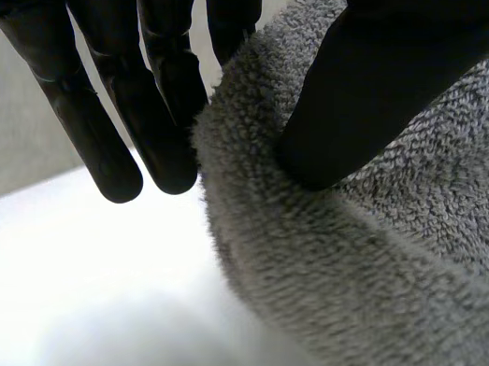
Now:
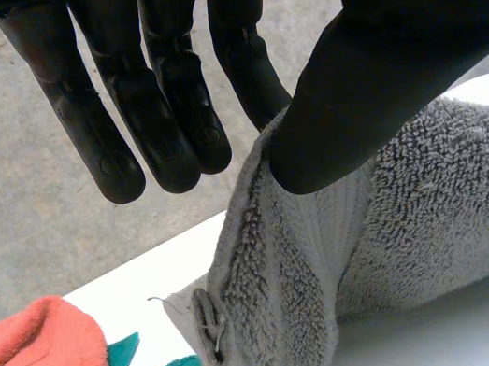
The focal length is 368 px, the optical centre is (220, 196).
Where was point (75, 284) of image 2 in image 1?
out of view
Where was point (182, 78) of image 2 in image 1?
moved
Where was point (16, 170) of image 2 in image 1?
out of view
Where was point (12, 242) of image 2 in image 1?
out of view
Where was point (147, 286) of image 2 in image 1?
out of view
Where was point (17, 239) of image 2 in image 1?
out of view
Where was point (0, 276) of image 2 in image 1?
out of view
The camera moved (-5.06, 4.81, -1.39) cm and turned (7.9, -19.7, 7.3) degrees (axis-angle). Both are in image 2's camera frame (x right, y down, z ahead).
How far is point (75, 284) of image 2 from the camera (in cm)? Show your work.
Same point in image 1: out of view, so can't triangulate
Depth ≈ 62.8 cm
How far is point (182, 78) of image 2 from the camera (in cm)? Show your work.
Same point in image 1: it moved, so can't triangulate
Depth ≈ 13.6 cm
